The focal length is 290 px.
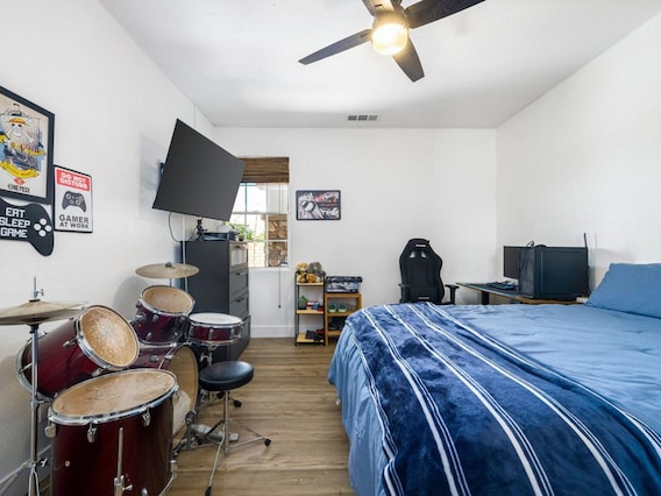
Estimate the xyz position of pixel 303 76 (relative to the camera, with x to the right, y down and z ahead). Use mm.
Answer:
(-259, -1620, 2726)

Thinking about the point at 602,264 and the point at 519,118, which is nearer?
the point at 602,264

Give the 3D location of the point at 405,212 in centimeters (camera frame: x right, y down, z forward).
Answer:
(103, -49, 397)

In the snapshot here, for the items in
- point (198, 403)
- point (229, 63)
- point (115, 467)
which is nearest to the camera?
point (115, 467)

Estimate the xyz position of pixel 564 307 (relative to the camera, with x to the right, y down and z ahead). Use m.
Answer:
(1.65, 0.42, 2.03)

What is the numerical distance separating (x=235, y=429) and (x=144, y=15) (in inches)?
115

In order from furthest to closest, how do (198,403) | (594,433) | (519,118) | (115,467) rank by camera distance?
(519,118) > (198,403) > (115,467) > (594,433)

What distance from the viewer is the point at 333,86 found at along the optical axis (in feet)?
9.55

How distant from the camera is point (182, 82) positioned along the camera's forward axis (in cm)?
286

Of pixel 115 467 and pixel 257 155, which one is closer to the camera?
pixel 115 467

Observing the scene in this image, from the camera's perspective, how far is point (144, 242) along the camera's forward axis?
246 cm

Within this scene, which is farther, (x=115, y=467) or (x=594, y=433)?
(x=115, y=467)

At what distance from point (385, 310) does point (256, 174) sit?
274cm

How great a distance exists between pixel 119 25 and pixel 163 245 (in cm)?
173

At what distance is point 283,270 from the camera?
3937 mm

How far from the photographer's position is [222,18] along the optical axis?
79.7 inches

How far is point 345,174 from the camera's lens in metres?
3.94

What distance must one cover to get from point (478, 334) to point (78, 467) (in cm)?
170

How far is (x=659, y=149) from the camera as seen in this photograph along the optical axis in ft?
6.69

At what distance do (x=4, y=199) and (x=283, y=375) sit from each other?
2268 mm

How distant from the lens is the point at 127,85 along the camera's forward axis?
2.23 metres

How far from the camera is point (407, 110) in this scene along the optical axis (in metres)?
3.42

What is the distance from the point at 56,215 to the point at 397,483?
6.83 ft
